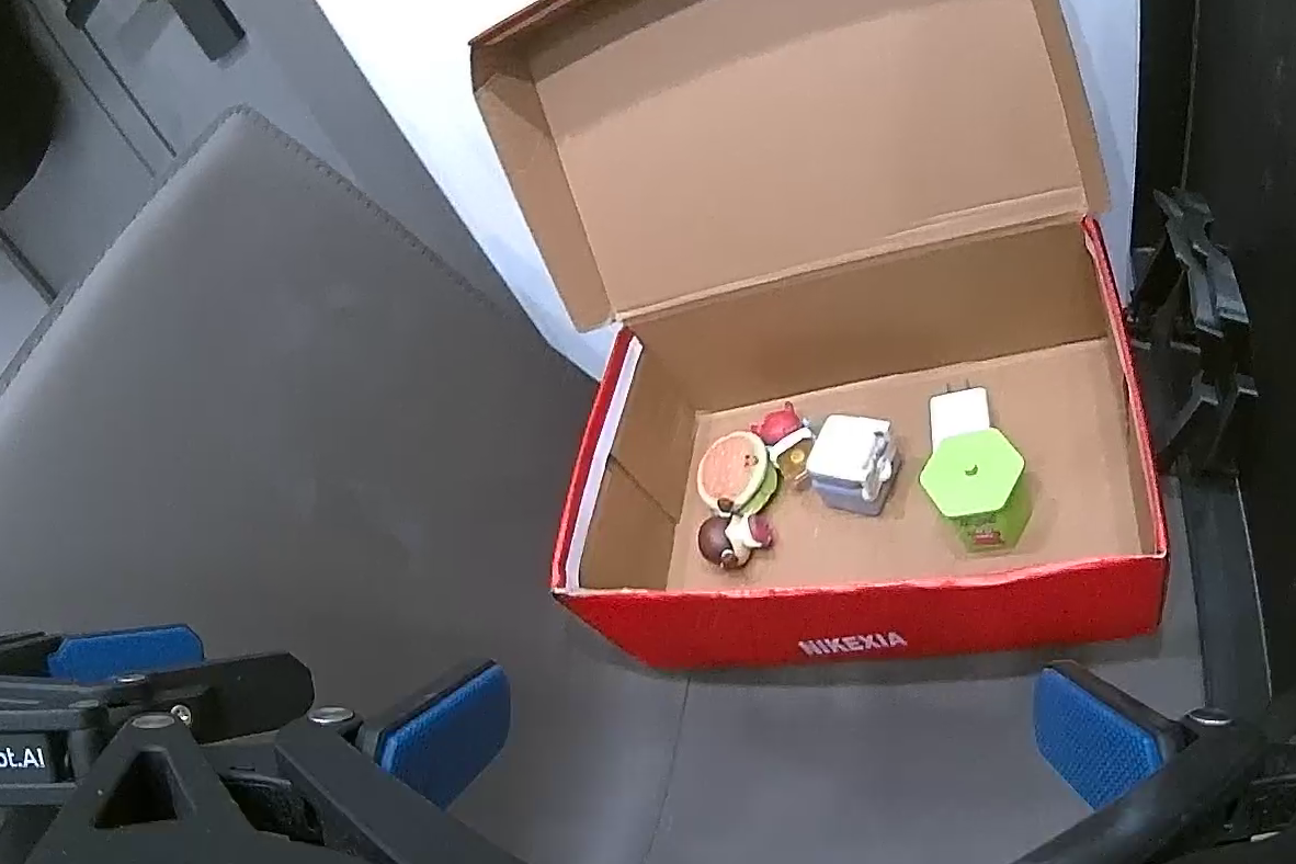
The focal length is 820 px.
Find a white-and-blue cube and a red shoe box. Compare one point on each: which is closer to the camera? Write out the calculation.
White-and-blue cube: at (853, 462), depth ≈ 48.1 cm
Red shoe box: at (856, 618), depth ≈ 39.2 cm
Compare the depths: 39.2 < 48.1
Answer: red shoe box
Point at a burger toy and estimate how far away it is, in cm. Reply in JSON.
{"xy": [736, 470], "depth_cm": 53.2}
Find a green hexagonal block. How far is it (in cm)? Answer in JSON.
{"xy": [974, 484], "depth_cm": 43.2}
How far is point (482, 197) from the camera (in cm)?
59.2
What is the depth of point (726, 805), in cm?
43.5
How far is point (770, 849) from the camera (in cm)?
41.0
